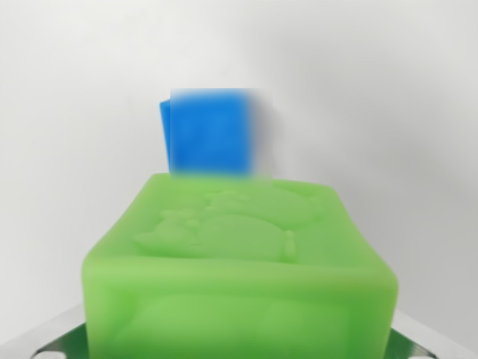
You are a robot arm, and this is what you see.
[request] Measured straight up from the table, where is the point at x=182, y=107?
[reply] 49mm
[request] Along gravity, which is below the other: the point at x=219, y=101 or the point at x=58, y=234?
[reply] The point at x=58, y=234
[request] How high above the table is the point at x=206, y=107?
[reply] 49mm
